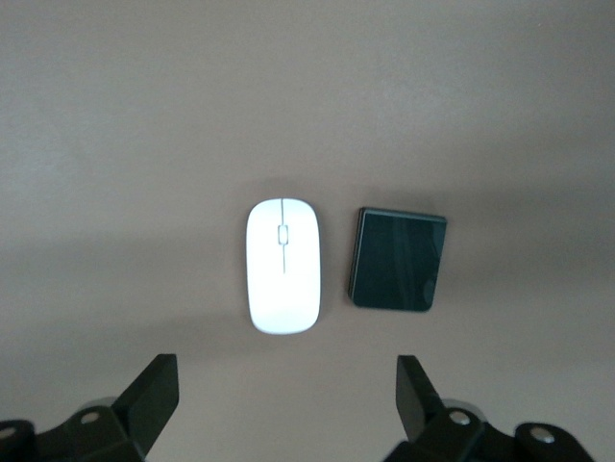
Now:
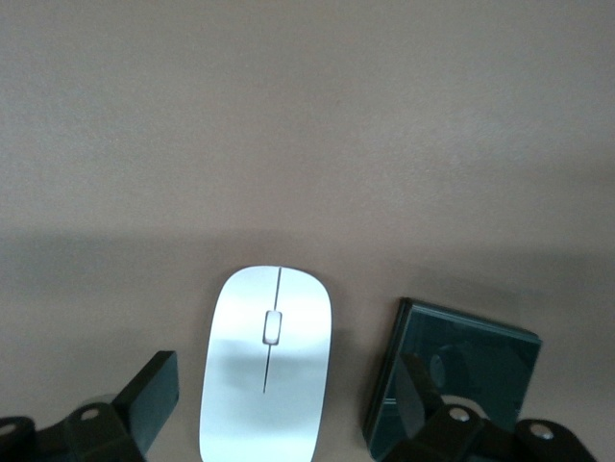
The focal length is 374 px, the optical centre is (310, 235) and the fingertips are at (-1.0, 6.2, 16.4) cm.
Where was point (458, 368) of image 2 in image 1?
[398, 244]
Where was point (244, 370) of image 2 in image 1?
[270, 262]
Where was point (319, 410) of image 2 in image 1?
[318, 283]
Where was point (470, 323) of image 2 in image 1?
[402, 216]
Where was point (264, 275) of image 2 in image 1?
[272, 205]
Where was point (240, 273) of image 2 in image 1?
[257, 207]
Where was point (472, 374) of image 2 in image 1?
[407, 247]
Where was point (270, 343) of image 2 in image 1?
[283, 244]
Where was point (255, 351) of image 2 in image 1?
[275, 250]
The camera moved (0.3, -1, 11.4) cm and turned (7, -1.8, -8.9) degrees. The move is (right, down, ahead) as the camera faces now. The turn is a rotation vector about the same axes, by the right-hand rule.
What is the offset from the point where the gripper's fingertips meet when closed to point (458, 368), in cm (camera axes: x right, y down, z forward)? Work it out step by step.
Match in image 1: (398, 244)
Lens distortion: small
Corrected for the turn = (398, 244) rotated by (-7, 1.8, 8.9) degrees = (406, 305)
Parallax in y = 305 - 368 = -63 px
Pixels from centre = 305 - 235 = 70 px
Depth = (focal length * move down - pixels from centre * move ahead) / parallax = (374 * (-1) - 70 * 11.4) / (-63) = (-374 - 798) / (-63) = -1172 / (-63) = 18.6 cm
Right of the camera = (x - centre x) * depth / focal length = (458 - 310) * 18.6 / 374 = 7.4 cm
Down from the camera = (y - centre y) * depth / focal length = (368 - 235) * 18.6 / 374 = 6.6 cm
From the fingertips = (right, down, depth) - fingertips = (7.4, 6.6, 18.6) - (-1.0, 6.2, 16.4) = (8.4, 0.4, 2.2) cm
Between the fingers? no
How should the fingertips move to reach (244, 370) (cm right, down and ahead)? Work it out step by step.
Match in image 1: (270, 262)
Lens distortion: small
Corrected for the turn = (270, 262) rotated by (-7, 1.8, 8.9) degrees = (274, 302)
Parallax in y = 302 - 370 = -68 px
Pixels from centre = 302 - 235 = 67 px
Depth = (focal length * move down - pixels from centre * move ahead) / parallax = (374 * (-1) - 67 * 11.4) / (-68) = (-374 - 763.8) / (-68) = -1137.8 / (-68) = 16.7 cm
Right of the camera = (x - centre x) * depth / focal length = (244 - 310) * 16.7 / 374 = -2.9 cm
Down from the camera = (y - centre y) * depth / focal length = (370 - 235) * 16.7 / 374 = 6.0 cm
From the fingertips = (right, down, depth) - fingertips = (-2.9, 6.0, 16.7) - (-1.0, 6.2, 16.4) = (-1.9, -0.2, 0.3) cm
Between the fingers? yes
